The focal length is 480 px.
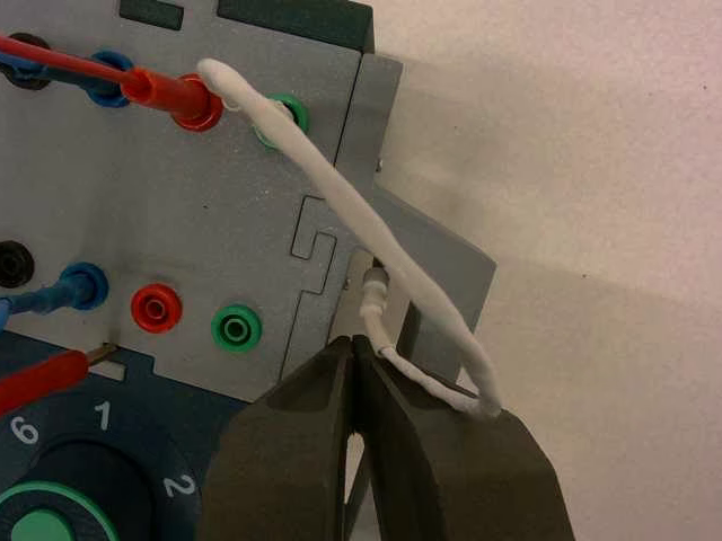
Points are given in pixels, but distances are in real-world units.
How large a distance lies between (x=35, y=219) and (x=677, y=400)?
0.657ft

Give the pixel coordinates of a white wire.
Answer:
(381,242)

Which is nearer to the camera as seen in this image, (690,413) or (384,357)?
(384,357)

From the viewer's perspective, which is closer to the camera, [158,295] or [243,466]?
[243,466]

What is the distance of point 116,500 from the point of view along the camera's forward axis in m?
0.13

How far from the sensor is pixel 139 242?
0.417ft

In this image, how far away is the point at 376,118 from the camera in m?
0.12

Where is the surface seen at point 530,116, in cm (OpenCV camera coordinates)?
(4.8, -4.4, 14.1)

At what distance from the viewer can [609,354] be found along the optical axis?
0.16 meters

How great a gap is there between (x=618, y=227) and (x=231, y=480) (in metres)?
0.13

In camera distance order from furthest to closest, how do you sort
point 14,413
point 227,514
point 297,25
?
point 14,413 > point 297,25 > point 227,514

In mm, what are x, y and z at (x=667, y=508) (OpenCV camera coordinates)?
(100, 79, 165)

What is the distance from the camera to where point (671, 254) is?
5.90 inches

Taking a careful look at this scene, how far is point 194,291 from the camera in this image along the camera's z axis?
129 millimetres

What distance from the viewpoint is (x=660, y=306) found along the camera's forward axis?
6.00 inches

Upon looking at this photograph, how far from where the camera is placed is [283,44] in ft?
0.38

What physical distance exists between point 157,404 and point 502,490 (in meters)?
0.11
